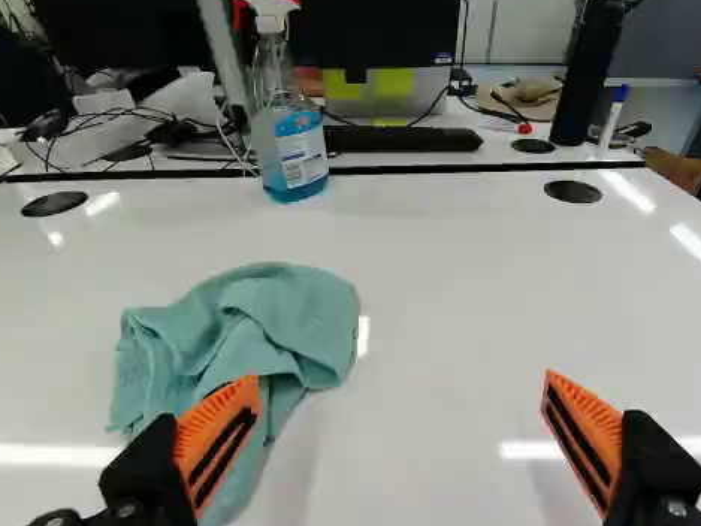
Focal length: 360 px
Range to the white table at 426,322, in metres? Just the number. 0.330
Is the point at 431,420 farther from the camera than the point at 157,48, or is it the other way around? point at 157,48
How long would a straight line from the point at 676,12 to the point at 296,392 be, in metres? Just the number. 2.121
